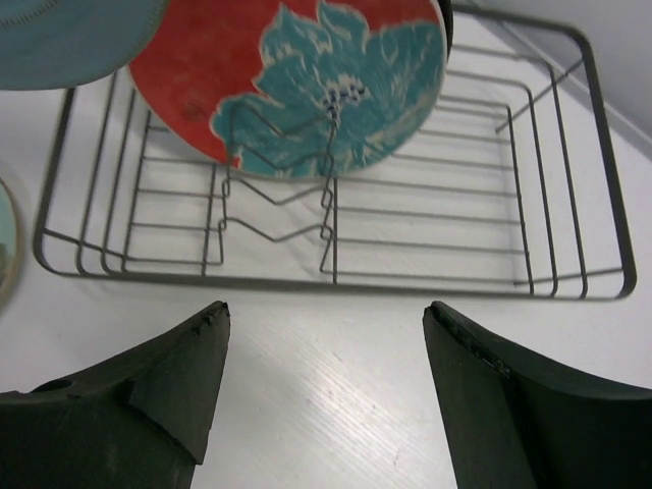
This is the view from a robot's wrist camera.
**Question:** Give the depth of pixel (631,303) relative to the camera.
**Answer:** 41.4 cm or so.

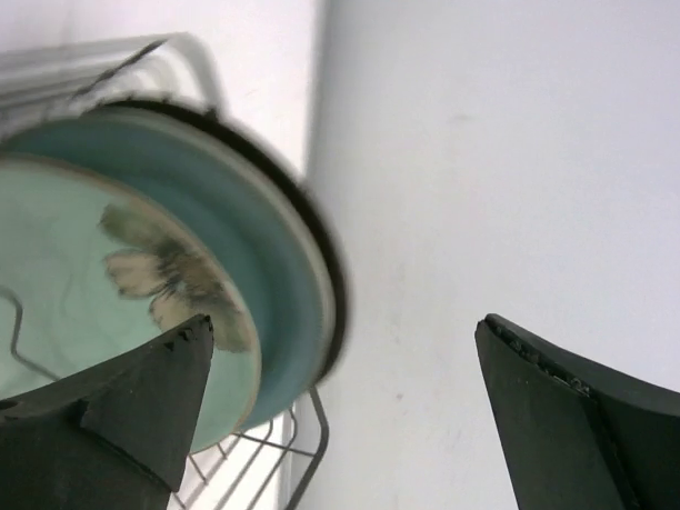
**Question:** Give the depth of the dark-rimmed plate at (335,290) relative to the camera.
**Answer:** 24.1 cm or so.

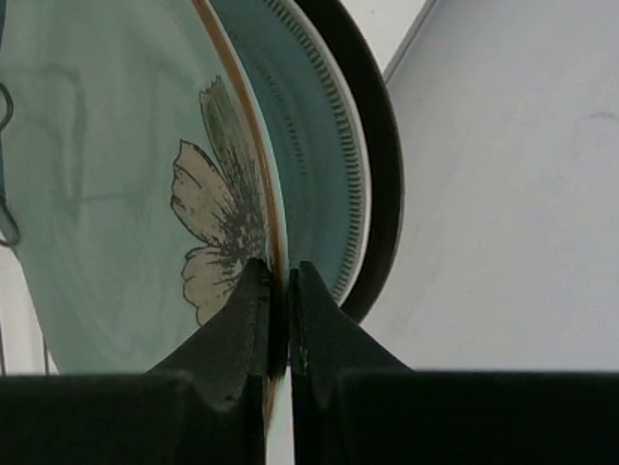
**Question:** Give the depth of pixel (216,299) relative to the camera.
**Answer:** 16.6 cm or so.

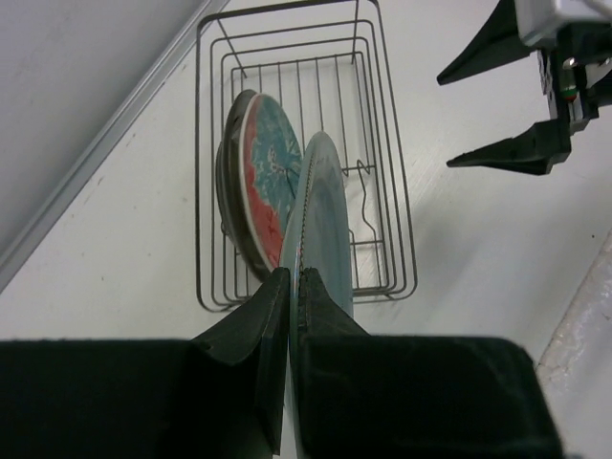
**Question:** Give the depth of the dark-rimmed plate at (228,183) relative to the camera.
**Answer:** 33.6 cm or so.

